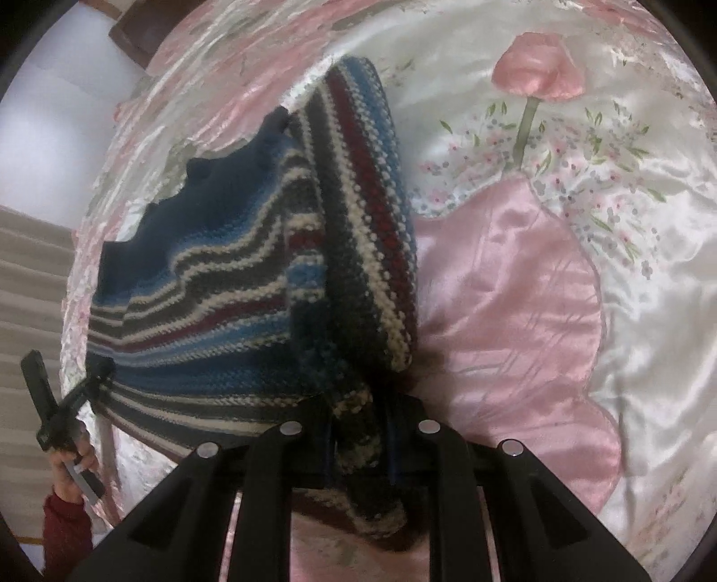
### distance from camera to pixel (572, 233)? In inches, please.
The depth is 3.1 inches.

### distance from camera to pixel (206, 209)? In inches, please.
The depth is 7.8 inches.

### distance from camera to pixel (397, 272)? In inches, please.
The depth is 3.6 inches.

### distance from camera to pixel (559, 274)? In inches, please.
The depth is 3.2 inches.

